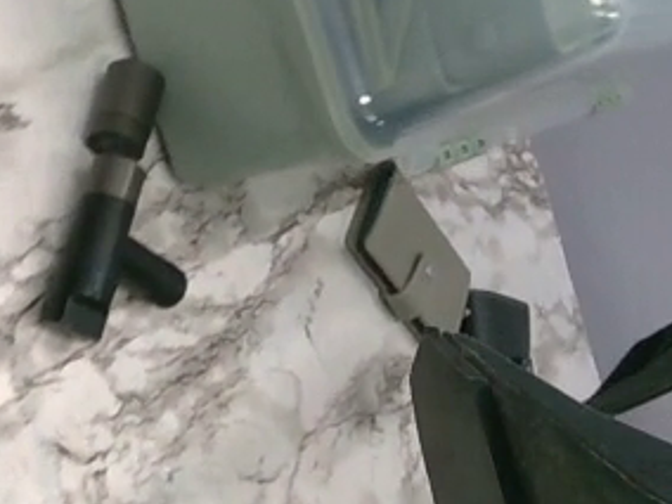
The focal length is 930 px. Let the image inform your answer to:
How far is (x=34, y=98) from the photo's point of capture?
380mm

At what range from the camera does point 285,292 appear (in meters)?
0.499

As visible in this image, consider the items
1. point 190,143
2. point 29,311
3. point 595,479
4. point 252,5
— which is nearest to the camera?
point 595,479

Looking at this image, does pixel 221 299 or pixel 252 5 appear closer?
pixel 252 5

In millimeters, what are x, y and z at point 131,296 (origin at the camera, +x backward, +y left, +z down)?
(-404, 91, 20)

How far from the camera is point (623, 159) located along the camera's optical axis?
0.835m

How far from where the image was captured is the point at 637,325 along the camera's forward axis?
0.856 metres

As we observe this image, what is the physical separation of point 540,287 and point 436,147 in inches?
15.66

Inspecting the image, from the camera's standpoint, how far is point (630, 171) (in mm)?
833

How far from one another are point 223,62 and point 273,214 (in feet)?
0.408

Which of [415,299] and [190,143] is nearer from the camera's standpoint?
[190,143]

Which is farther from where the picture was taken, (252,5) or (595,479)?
(252,5)

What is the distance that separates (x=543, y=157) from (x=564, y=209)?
5.0cm

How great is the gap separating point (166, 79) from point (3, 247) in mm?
117

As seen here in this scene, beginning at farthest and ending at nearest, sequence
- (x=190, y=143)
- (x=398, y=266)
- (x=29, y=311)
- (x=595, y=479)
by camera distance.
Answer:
(x=398, y=266) > (x=190, y=143) > (x=29, y=311) > (x=595, y=479)

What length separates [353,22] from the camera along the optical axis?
0.366 m

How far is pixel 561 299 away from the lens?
2.681 feet

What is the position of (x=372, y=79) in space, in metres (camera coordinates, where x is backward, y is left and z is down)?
(-0.367, -0.013, -0.067)

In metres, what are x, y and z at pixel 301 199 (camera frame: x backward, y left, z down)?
(-0.530, 0.021, -0.030)

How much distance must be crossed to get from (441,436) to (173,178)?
0.318m

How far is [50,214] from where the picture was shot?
376 millimetres

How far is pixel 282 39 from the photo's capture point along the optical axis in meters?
0.377

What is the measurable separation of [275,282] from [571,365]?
0.388 metres
